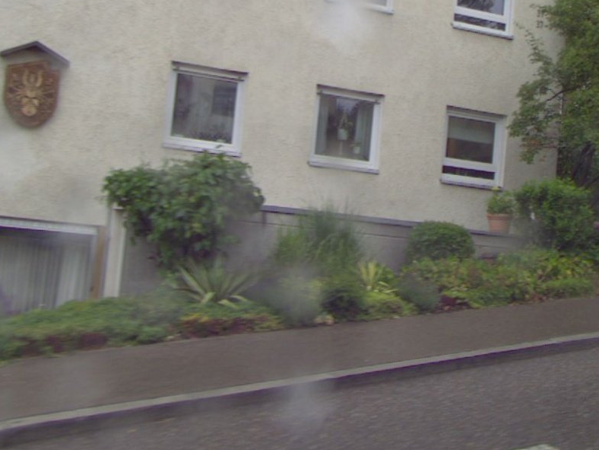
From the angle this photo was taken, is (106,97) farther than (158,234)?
Yes

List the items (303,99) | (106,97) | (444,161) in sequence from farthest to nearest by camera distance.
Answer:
(444,161)
(303,99)
(106,97)

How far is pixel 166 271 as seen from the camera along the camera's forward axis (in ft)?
25.3

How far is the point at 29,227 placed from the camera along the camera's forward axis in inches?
435

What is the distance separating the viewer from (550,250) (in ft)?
30.4

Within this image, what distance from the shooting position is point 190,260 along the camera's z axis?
7395 mm

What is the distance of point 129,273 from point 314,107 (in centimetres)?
511

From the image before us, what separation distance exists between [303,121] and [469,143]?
3168 millimetres

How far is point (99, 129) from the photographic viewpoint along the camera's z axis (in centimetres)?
1116

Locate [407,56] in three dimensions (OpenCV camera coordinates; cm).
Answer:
(184, -275, 1261)

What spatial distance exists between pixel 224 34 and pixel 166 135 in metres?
1.78

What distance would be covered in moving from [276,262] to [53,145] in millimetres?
4736

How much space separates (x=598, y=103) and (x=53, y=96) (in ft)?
25.8

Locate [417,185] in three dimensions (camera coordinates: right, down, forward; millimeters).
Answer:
(2027, -654, 12754)

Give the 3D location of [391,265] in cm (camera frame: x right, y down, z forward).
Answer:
(116, 49, 943)

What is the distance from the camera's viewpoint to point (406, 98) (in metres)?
12.6

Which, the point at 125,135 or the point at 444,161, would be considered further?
the point at 444,161

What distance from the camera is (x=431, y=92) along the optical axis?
1276 centimetres

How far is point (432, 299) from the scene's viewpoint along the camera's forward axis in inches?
310

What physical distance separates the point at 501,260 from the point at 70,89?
21.7ft

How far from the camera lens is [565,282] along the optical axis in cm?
892

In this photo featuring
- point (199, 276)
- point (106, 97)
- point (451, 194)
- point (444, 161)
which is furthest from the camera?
point (444, 161)

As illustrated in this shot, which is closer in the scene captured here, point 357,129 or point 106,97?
point 106,97
